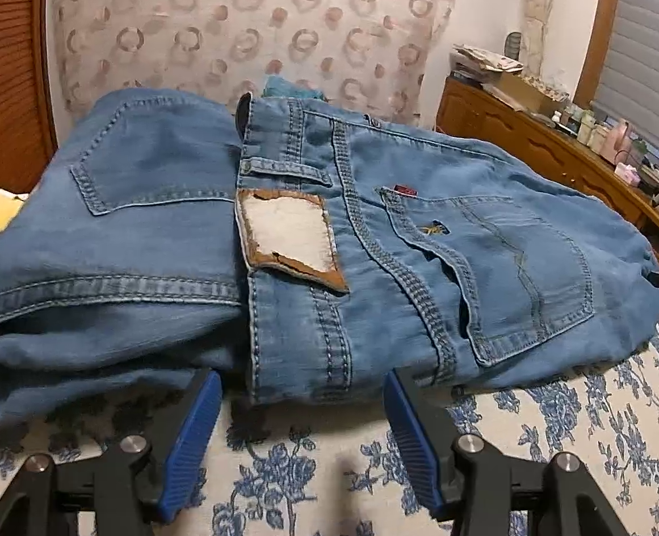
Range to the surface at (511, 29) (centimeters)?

177.0

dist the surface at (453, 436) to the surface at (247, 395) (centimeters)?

9.8

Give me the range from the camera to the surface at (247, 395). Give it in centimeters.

14.6

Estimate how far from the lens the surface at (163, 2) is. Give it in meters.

1.262

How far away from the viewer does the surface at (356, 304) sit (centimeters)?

15.1

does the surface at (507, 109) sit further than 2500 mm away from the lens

No.

